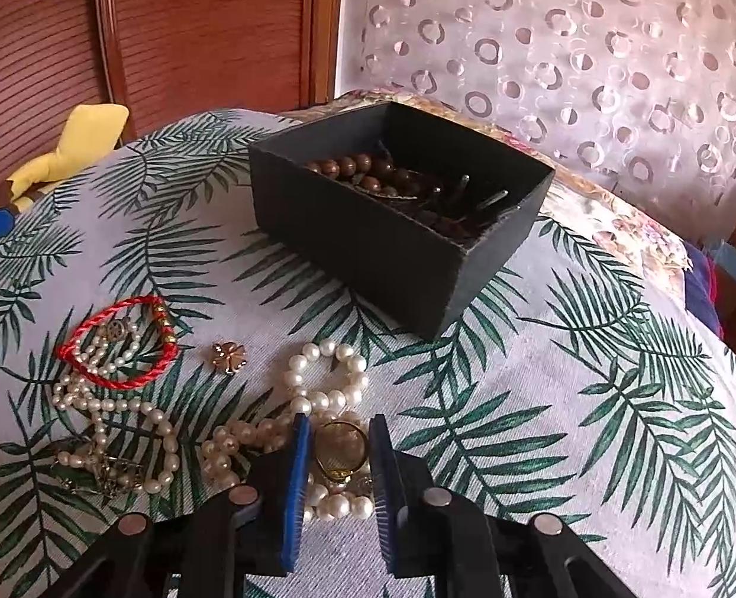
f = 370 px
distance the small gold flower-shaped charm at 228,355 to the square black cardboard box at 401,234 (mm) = 88
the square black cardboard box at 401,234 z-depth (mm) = 140
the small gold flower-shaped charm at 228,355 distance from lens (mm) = 147
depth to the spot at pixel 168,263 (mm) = 190
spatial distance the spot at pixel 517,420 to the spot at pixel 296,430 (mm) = 98
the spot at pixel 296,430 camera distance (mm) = 106
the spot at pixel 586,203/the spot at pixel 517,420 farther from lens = spot at pixel 586,203
